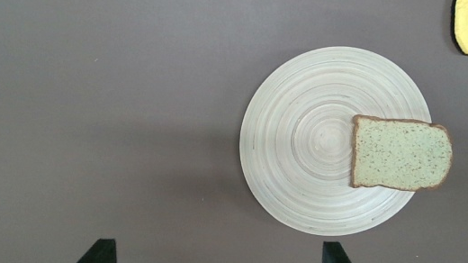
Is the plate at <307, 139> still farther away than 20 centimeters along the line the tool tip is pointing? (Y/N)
Y
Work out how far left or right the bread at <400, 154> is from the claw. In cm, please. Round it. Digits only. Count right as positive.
+25
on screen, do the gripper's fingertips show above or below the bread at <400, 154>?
below
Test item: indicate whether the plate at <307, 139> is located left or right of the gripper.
right
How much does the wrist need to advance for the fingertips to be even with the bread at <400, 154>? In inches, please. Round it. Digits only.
14
